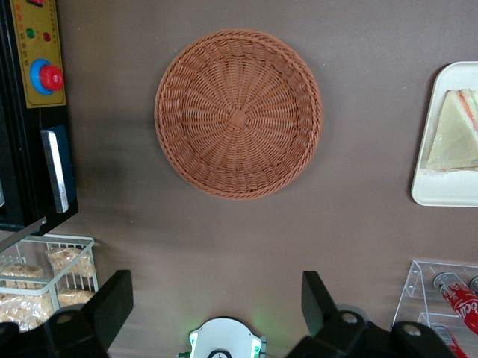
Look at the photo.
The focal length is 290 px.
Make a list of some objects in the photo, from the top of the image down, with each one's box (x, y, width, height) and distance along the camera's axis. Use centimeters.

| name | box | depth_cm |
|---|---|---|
| black toaster oven | [0, 0, 78, 233] | 49.6 |
| round wicker basket | [155, 29, 167, 170] | 53.9 |
| white rectangular tray | [412, 62, 66, 145] | 56.5 |
| white wire basket | [0, 234, 99, 97] | 71.2 |
| plastic-wrapped bread | [46, 247, 50, 30] | 67.0 |
| clear acrylic bin | [394, 260, 84, 98] | 66.3 |
| plastic-wrapped bread | [0, 263, 43, 26] | 61.6 |
| red soda can | [433, 273, 45, 62] | 56.5 |
| plastic-wrapped bread | [58, 289, 36, 18] | 70.6 |
| plastic-wrapped bread | [0, 293, 54, 39] | 59.0 |

